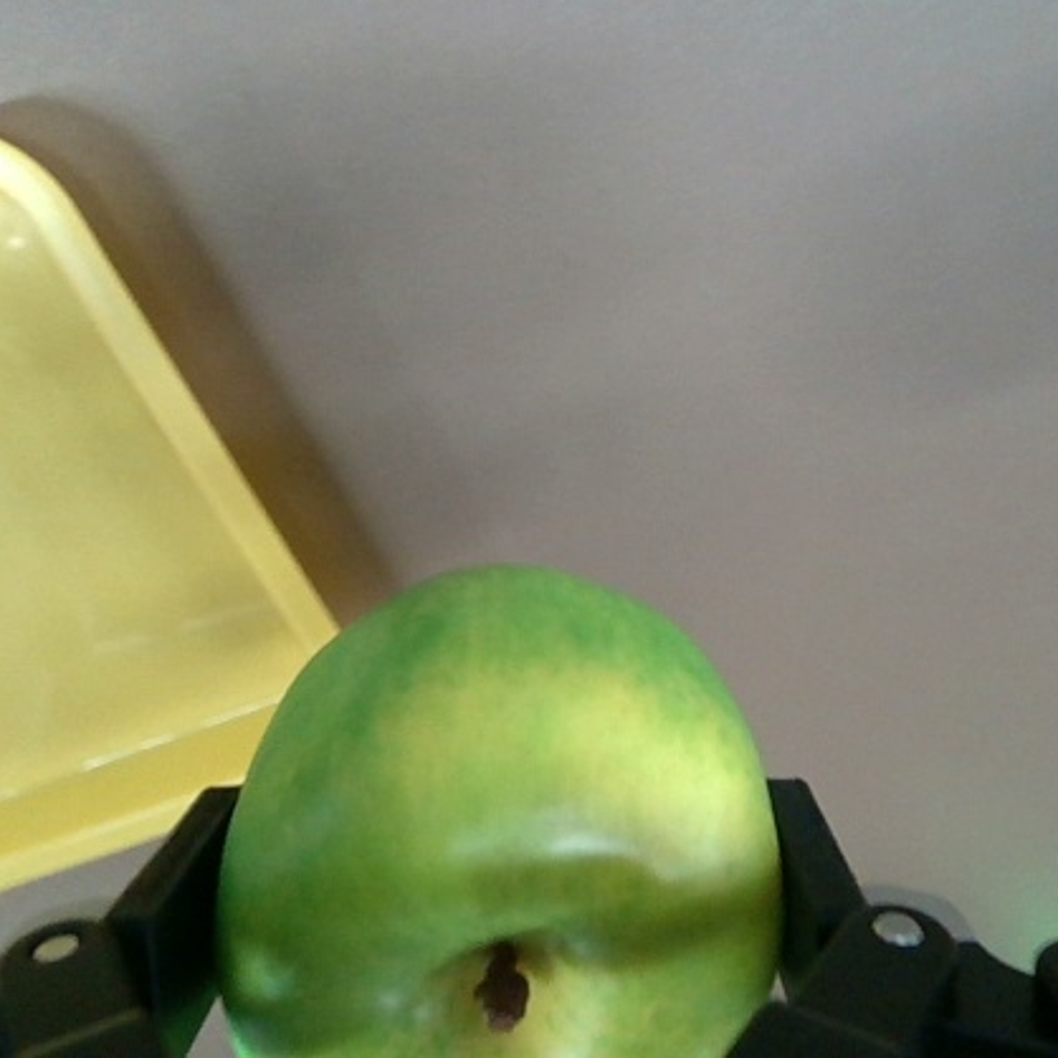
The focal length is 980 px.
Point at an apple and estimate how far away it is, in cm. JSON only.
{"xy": [502, 780], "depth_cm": 11.4}
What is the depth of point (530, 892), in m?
0.112
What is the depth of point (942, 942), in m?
0.105
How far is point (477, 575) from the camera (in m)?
0.147
